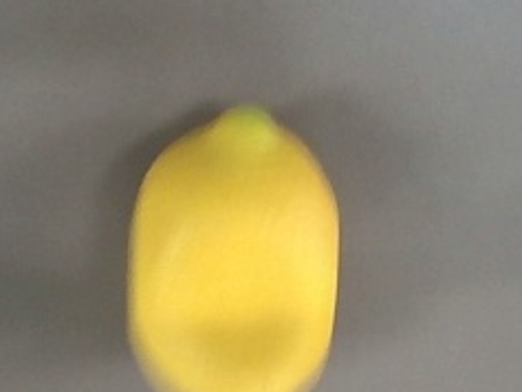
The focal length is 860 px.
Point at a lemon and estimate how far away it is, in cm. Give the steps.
Pixel: (236, 227)
Endpoints: (131, 264), (336, 274)
Span in pixels = sqrt((336 - 131)^2 + (274 - 264)^2) = 205 px
True span ≈ 5.4 cm
Distance from the camera = focal length * true span / span in pixels = 860 * 5.4 / 205 = 22.7 cm
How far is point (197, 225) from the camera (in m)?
0.219
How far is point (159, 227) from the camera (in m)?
0.225
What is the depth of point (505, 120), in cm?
25.7
